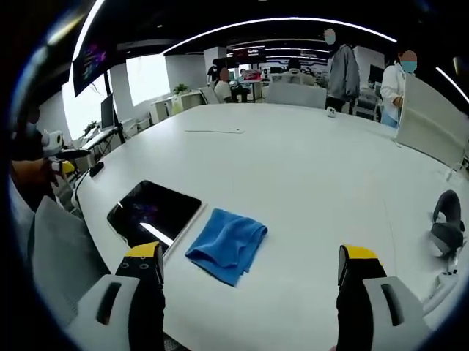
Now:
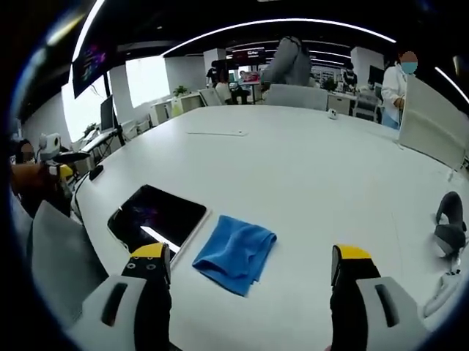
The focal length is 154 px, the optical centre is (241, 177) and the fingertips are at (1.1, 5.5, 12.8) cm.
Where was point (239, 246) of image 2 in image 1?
[230, 238]
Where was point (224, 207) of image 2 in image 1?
[218, 201]
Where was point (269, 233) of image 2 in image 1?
[260, 226]
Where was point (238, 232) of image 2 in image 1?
[230, 224]
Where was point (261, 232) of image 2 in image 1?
[252, 225]
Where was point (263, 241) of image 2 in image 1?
[254, 233]
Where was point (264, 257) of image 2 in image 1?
[255, 248]
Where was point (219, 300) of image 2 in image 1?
[210, 290]
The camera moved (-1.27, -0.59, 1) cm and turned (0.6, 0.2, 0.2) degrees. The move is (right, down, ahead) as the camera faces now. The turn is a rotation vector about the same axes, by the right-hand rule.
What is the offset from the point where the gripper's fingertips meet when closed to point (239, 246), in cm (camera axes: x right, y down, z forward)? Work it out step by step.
In image 1: (230, 238)
Lens distortion: small
With the camera's turn undone = (230, 238) rotated by (-0.6, -0.2, -0.2) degrees = (230, 240)
Shift in x = 230 - 239 = -9 px, too small to triangulate
Estimated depth: about 19.9 cm
Right of the camera: about -0.3 cm
Down from the camera: about 9.6 cm
Offset = (right, down, depth) - fingertips = (-0.3, 9.6, 19.9) - (1.1, 5.5, 12.8) = (-1.4, 4.1, 7.1) cm
Would the fingertips close on that exact spot? no
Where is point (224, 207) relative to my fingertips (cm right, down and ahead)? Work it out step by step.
In image 1: (218, 201)
Lens distortion: small
With the camera's turn undone = (218, 201) rotated by (-0.6, -0.2, -0.2) degrees = (217, 203)
Shift in x = 217 - 224 = -7 px, too small to triangulate
Estimated depth: about 27.6 cm
Right of the camera = (x - centre x) * depth / focal length = (224 - 241) * 27.6 / 154 = -3.0 cm
Down from the camera = (y - centre y) * depth / focal length = (207 - 177) * 27.6 / 154 = 5.4 cm
Offset = (right, down, depth) - fingertips = (-3.0, 5.4, 27.6) - (1.1, 5.5, 12.8) = (-4.1, -0.1, 14.8) cm
Would the fingertips close on that exact spot? no
